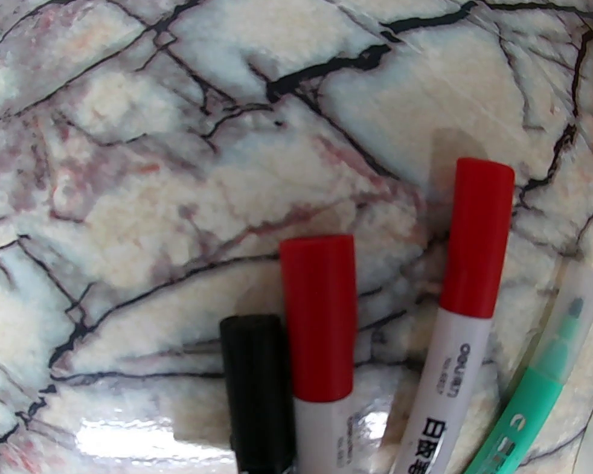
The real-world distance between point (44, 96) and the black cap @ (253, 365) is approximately 9.5 cm.
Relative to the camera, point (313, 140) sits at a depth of 10.1 cm.
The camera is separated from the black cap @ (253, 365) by 9.1 cm.
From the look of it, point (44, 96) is 9.5 cm from the camera.
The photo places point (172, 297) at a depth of 10.1 cm.
